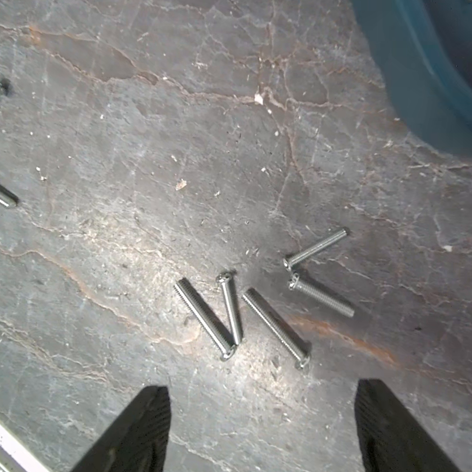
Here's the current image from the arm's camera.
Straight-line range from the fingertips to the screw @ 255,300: 64 mm.
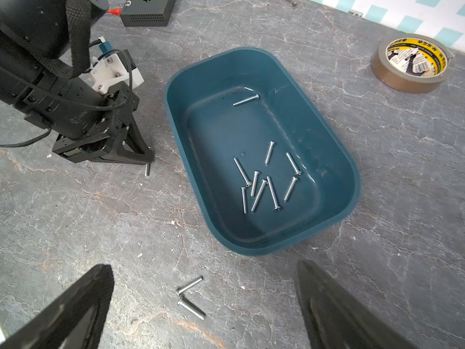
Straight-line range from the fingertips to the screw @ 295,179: 216 mm.
